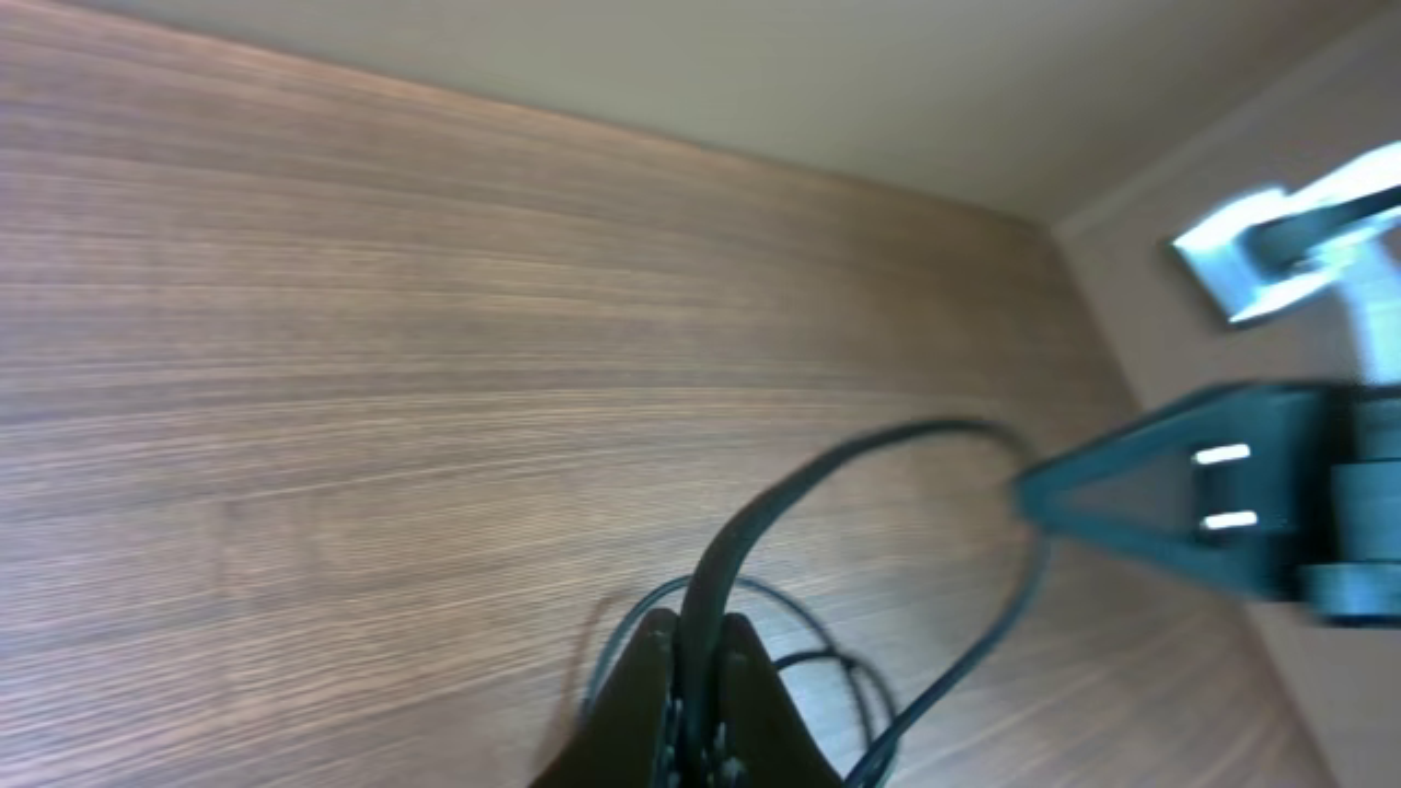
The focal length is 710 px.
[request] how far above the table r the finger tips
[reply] The tips are 10.9 inches up.
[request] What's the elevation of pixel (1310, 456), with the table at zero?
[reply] Its height is 11.7 inches.
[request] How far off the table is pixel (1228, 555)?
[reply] It's 10.5 inches up.
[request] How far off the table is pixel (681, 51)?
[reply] It's 3.0 inches up.
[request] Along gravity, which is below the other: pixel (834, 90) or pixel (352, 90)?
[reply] Pixel (352, 90) is lower.
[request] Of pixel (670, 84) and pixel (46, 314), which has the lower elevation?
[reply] It's pixel (46, 314).
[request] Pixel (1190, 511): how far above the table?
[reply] Its height is 10.3 inches.
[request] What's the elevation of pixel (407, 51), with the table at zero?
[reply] It's 0.7 inches up.
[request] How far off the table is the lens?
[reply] The camera is at 14.3 inches.
